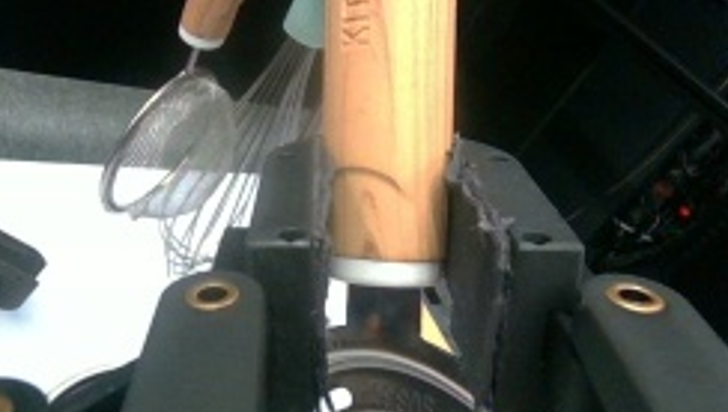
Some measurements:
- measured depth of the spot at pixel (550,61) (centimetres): 156
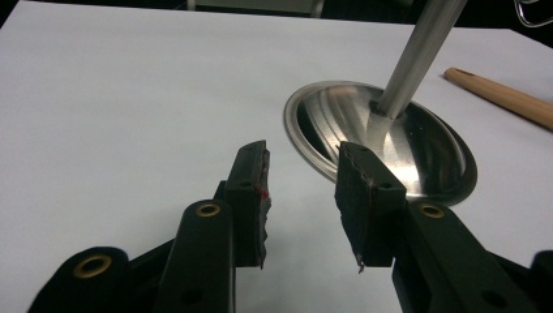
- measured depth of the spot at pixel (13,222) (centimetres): 12
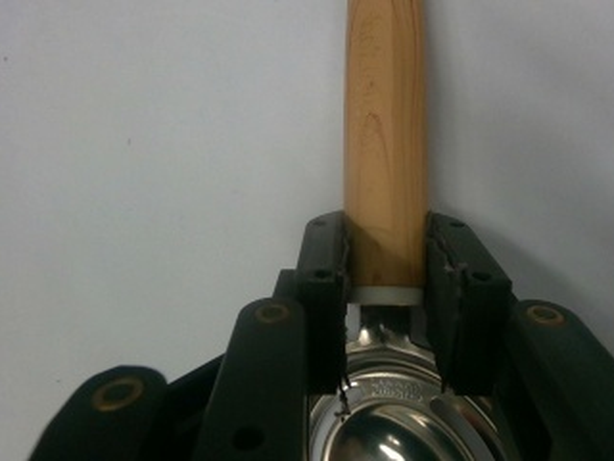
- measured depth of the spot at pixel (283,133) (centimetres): 13
